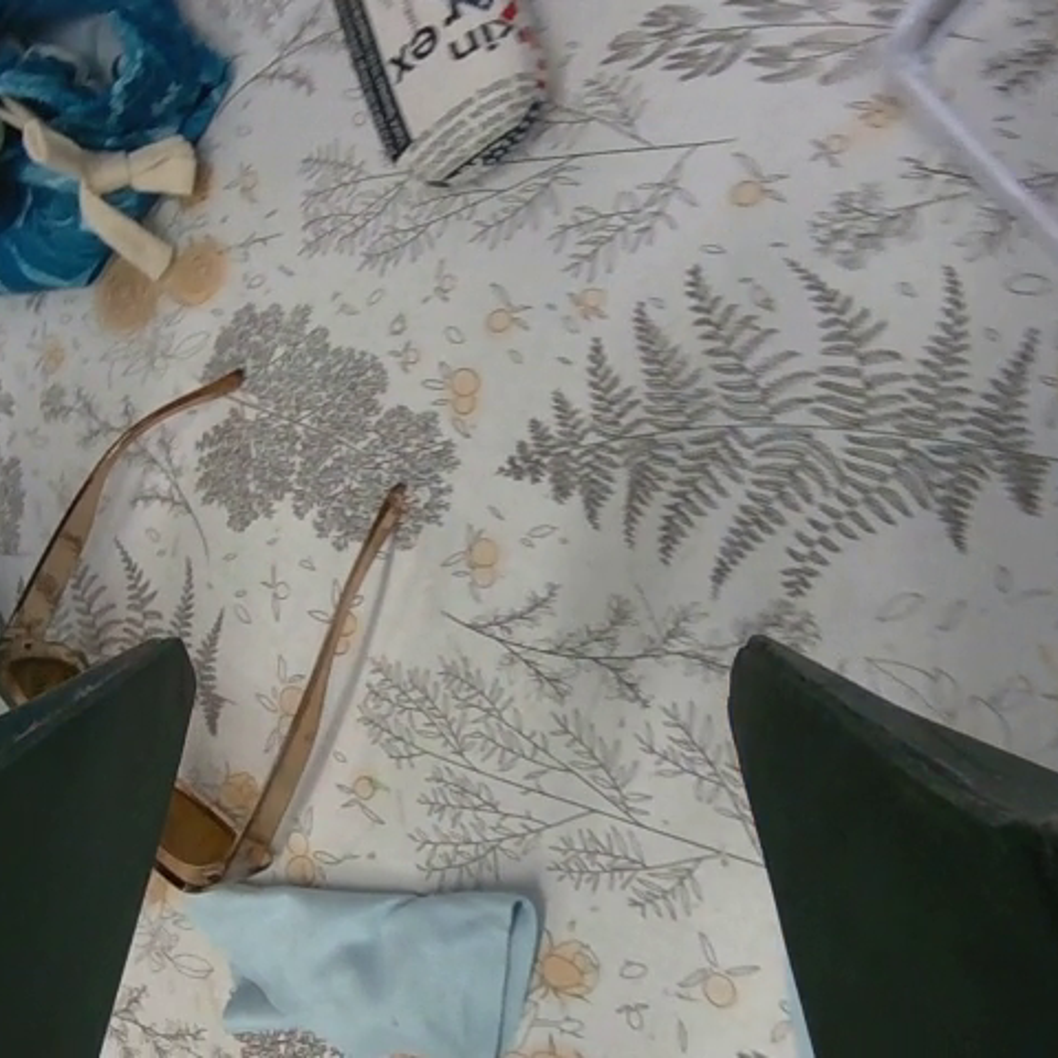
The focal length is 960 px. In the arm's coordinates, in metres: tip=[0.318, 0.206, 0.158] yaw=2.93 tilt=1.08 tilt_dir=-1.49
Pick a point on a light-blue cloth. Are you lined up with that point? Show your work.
Light-blue cloth: at (384, 970)
Spot straight below the gripper: (709, 660)
Offset right in the picture: about -0.106 m
Offset up in the picture: about -0.100 m
Picture right, in the arm's axes = (cos(yaw), sin(yaw)) = (cos(2.93), sin(2.93)) = (-0.978, 0.210)
Picture up, in the arm's axes = (-sin(yaw), cos(yaw)) = (-0.210, -0.978)
Move = offset right * picture right + offset up * picture up = -0.106 * (-0.978, 0.210) + (-0.100) * (-0.210, -0.978) = (0.125, 0.076) m
New position = tip + move = (0.318, 0.206) + (0.125, 0.076) = (0.443, 0.282) m
Distance to move = sqrt(0.125^2 + 0.076^2) = 0.146 m
Lined up (within 0.02 m)? 0.146 >= 0.02, so no
